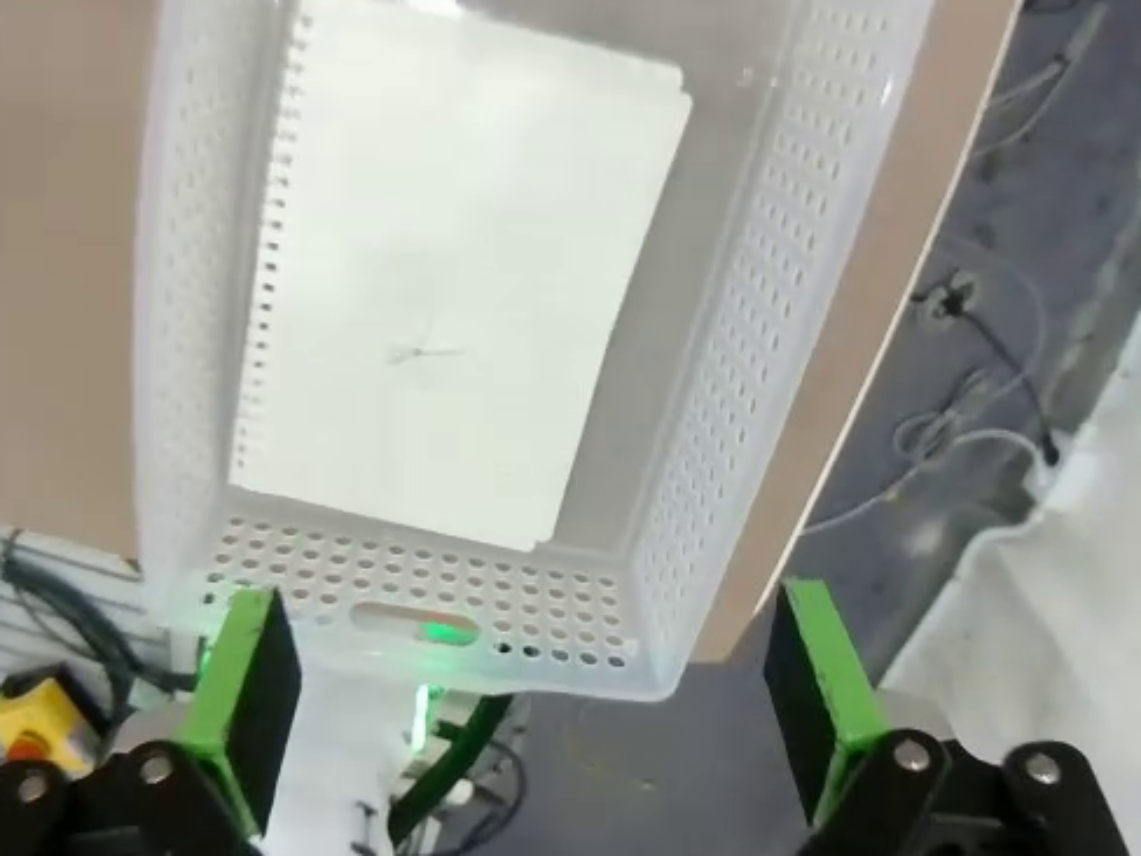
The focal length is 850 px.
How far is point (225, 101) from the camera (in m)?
0.250
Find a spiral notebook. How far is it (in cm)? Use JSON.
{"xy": [468, 169], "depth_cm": 29.9}
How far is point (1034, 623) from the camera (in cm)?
130.8
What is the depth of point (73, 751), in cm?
54.3
